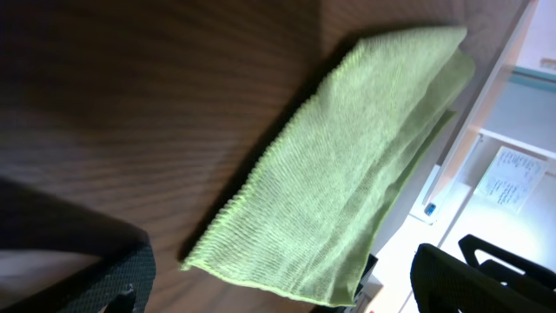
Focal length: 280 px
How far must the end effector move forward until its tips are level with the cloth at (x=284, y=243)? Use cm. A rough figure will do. 7cm from the fingertips.
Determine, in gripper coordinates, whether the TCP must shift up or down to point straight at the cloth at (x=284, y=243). It's down in the gripper's frame.
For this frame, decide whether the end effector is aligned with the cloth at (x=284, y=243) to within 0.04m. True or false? false
